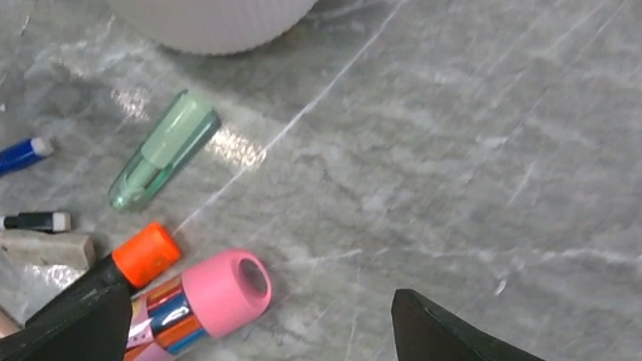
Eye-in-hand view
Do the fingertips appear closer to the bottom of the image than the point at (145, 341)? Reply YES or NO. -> NO
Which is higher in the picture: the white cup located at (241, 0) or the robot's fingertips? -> the white cup located at (241, 0)
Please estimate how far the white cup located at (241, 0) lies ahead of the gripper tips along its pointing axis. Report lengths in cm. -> about 13.9 cm
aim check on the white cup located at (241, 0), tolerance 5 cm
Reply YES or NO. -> YES
